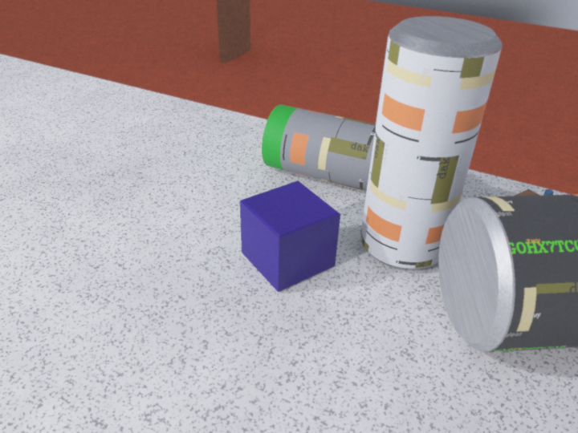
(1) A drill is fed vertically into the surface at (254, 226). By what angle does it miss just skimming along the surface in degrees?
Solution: 0
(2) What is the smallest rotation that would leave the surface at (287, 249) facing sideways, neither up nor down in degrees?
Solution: 0
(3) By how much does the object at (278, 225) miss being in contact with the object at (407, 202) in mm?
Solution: 23
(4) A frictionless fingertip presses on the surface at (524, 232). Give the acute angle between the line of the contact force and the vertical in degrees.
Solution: 20
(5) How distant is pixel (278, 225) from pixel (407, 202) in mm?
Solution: 70
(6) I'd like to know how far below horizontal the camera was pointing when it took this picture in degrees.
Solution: 36
